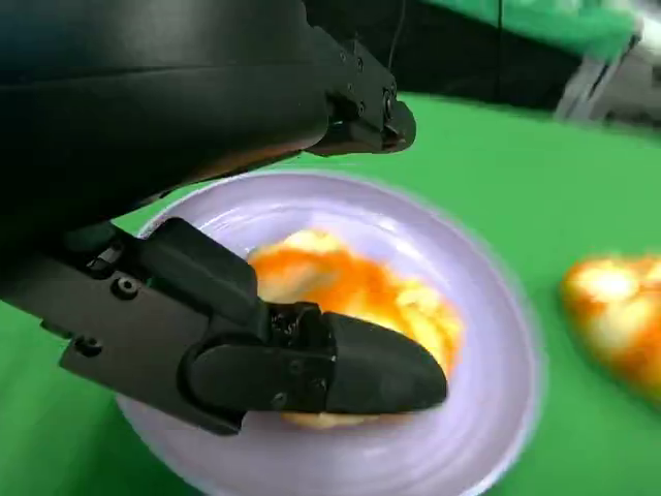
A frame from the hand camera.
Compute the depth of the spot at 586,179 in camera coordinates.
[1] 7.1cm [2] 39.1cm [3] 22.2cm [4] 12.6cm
[2] 39.1cm
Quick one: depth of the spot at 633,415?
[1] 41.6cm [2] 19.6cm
[2] 19.6cm
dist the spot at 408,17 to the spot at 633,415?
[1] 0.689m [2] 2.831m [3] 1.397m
[1] 0.689m
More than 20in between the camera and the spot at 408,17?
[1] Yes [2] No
[1] Yes
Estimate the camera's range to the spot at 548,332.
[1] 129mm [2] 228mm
[2] 228mm
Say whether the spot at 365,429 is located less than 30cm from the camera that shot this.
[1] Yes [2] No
[1] Yes
